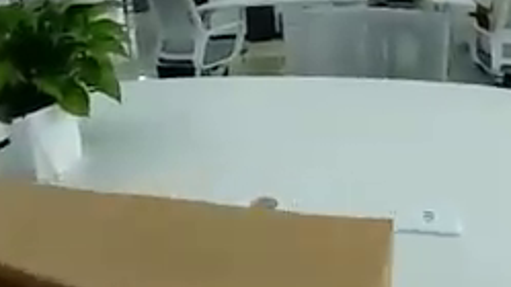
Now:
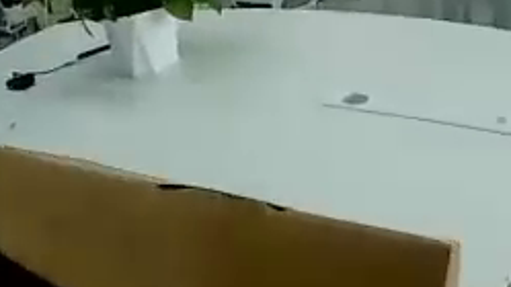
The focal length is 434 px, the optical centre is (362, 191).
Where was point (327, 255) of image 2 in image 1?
moved
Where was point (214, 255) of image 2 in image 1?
moved
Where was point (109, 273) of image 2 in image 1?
moved
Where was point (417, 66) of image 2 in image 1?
[336, 145]
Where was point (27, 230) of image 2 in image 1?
moved
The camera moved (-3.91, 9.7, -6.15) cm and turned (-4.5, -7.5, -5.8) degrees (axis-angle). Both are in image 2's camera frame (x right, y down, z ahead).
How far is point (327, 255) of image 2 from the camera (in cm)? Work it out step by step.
In image 1: it moved, so can't triangulate
Depth ≈ 9.5 cm
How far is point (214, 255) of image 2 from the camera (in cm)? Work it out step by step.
In image 1: it moved, so can't triangulate
Depth ≈ 10.1 cm
